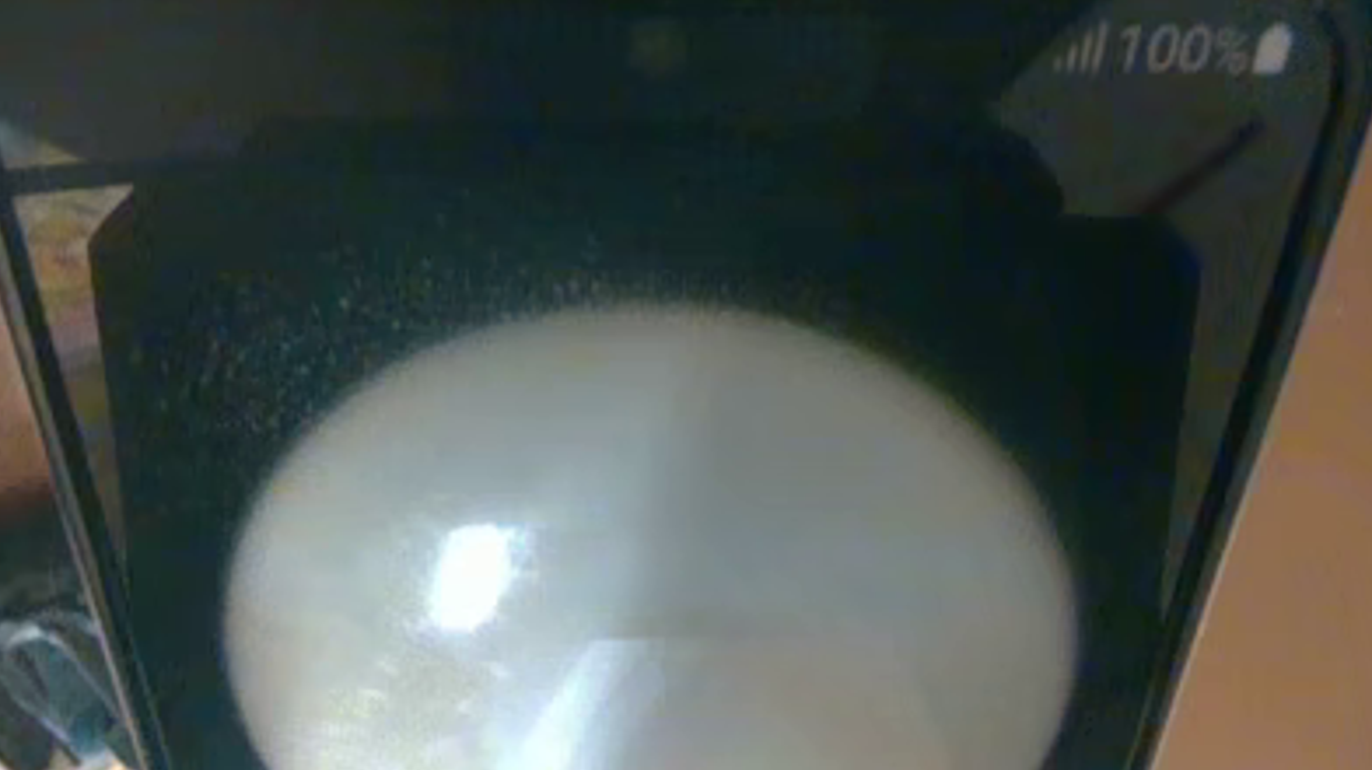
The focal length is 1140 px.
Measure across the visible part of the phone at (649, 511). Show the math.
True size ~ 7.3 cm
Edge pixels: (64, 511), (1233, 511)
Size in the image = 1233 - 64 = 1169 px
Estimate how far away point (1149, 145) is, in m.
0.060
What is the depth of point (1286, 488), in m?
0.825
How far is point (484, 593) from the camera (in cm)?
7.3
